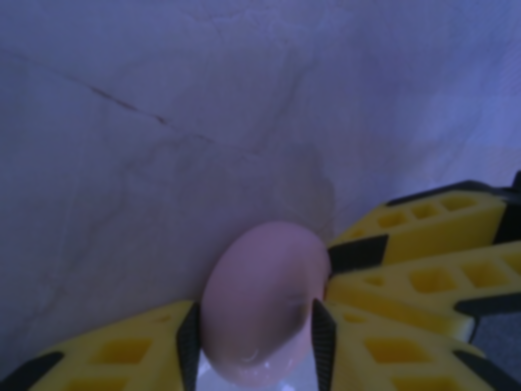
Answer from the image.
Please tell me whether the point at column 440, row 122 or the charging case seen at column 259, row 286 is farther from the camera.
The point at column 440, row 122
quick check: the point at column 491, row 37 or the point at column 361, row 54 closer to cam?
The point at column 361, row 54
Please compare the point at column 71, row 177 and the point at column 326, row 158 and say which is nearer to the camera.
The point at column 71, row 177
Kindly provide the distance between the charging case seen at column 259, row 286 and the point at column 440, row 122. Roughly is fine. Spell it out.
Eighteen centimetres
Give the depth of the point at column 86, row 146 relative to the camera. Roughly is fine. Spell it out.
Seven centimetres
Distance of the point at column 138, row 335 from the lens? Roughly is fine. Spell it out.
Seven centimetres
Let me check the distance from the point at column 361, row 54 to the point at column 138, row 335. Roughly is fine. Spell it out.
Twelve centimetres
